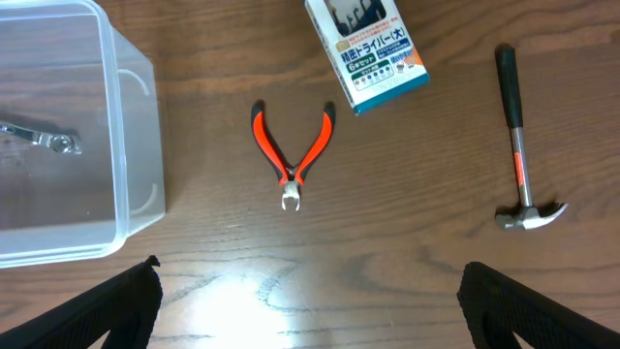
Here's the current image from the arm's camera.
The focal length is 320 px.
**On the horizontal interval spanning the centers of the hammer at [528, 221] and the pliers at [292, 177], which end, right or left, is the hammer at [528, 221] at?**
right

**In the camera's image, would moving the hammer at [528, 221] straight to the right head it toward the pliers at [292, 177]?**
no

